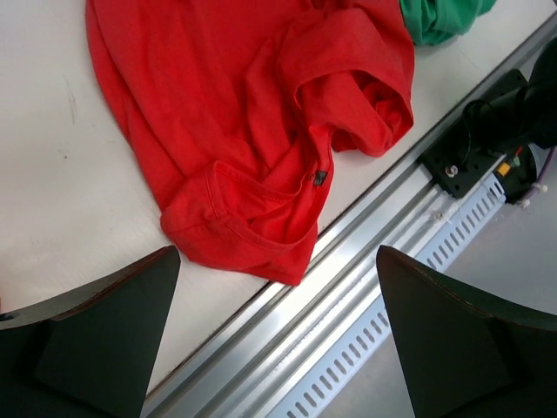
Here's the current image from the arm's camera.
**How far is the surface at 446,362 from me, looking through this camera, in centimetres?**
8.9 cm

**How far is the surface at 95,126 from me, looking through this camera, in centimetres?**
30.0 cm

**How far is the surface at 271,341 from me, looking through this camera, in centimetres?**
32.3 cm

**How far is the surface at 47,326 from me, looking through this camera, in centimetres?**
6.8 cm

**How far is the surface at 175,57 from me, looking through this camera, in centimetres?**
31.2 cm

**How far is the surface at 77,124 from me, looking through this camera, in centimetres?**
29.6 cm

